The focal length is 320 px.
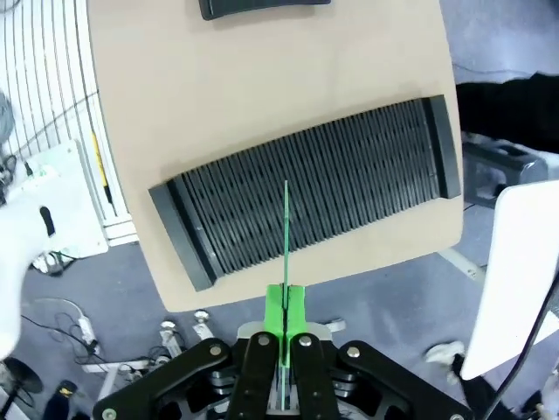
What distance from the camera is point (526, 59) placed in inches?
52.81

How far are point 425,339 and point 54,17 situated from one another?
8.054ft

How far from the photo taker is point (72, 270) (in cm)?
142.1

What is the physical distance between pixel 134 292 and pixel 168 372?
162.7cm

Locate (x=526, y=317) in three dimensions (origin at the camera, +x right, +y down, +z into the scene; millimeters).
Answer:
(780, 315, 730)

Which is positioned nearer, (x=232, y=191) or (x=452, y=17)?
(x=232, y=191)

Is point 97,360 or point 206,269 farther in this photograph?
point 97,360

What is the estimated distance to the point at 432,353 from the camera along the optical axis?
1.851 metres

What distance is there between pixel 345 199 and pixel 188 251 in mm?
262

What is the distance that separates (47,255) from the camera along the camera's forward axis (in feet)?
1.817

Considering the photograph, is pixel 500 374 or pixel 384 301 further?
pixel 500 374

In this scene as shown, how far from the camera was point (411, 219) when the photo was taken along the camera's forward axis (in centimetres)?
54.9

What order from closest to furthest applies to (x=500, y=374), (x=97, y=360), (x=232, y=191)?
(x=232, y=191) → (x=97, y=360) → (x=500, y=374)

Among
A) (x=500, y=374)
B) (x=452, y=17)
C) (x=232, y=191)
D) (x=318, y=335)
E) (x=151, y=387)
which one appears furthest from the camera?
(x=500, y=374)

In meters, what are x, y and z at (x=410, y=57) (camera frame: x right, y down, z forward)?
(0.225, -0.274, 0.454)

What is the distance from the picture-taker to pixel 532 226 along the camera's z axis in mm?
615

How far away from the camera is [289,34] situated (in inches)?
16.69

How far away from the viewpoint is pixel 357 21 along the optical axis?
16.81 inches

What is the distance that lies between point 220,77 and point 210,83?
0.056 feet

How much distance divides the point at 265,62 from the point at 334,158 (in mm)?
183

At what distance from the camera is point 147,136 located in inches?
17.56

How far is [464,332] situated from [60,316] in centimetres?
274.7

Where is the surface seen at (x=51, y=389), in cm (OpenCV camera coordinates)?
(-176.6, 133.6, 168.3)
